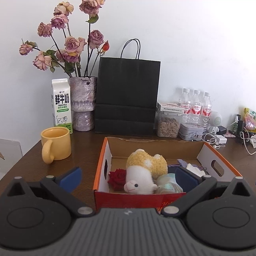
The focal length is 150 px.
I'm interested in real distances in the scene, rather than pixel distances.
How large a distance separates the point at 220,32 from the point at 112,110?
754mm

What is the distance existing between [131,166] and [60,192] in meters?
0.241

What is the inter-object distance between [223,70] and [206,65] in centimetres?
11.8

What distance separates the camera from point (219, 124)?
2.270ft

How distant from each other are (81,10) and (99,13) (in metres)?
0.307

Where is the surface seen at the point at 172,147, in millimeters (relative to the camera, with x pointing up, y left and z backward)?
(-61, -141, -447)

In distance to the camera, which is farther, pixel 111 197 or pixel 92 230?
pixel 111 197

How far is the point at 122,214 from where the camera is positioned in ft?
0.185

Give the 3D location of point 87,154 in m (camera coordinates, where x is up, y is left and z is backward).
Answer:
(-0.085, 0.134, -0.463)

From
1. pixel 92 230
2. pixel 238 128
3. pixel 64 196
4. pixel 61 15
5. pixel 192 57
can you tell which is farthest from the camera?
pixel 238 128

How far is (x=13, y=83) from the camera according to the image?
2.137 feet

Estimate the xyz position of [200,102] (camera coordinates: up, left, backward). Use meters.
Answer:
(0.135, -0.373, -0.687)

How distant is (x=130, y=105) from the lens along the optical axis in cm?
60.7

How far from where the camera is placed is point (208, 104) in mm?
682

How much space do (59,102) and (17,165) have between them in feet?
0.963

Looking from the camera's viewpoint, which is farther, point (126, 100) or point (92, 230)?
point (126, 100)

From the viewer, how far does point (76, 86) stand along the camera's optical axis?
56.3 centimetres

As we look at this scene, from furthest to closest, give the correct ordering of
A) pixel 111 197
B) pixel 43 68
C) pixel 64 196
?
1. pixel 43 68
2. pixel 111 197
3. pixel 64 196

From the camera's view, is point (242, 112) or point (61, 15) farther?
point (242, 112)

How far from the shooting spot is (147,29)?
0.595m

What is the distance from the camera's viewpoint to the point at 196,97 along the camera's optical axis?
68.5 centimetres

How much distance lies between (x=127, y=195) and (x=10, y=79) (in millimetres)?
922

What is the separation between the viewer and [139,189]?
0.864 ft
